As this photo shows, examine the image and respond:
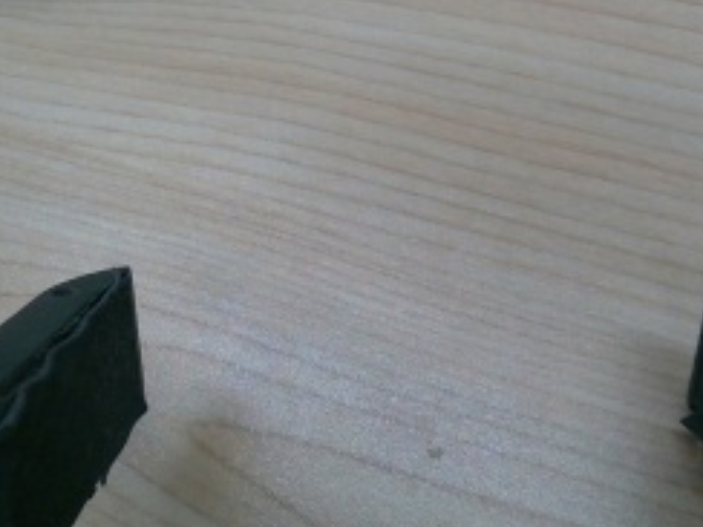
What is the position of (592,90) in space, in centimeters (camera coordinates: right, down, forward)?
(5.1, -3.7, 13.1)

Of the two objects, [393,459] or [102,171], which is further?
[102,171]

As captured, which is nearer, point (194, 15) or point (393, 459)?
point (393, 459)

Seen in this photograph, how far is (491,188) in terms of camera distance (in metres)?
0.123

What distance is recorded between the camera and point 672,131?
0.124 meters

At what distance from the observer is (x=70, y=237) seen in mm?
130

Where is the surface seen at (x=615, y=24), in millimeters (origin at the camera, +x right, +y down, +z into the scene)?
(59, -54, 139)

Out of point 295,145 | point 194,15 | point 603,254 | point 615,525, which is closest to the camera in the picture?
point 615,525

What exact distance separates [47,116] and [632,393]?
0.138 m

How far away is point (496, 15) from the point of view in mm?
145

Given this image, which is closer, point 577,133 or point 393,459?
point 393,459

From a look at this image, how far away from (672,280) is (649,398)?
2.3 centimetres

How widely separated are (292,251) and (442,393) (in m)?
0.039

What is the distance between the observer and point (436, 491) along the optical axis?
0.099m

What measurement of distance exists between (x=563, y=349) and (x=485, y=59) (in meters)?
0.069

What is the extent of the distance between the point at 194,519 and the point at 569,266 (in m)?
0.077

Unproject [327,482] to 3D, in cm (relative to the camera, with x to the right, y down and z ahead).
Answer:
(-0.4, 3.5, 10.1)

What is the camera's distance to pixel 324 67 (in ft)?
0.471

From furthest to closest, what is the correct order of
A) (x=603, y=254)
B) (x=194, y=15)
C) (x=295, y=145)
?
(x=194, y=15) → (x=295, y=145) → (x=603, y=254)

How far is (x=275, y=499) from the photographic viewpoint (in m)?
0.101

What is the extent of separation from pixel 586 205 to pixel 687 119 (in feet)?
0.099

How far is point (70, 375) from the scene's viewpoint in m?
0.071

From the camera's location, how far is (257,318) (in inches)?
4.58
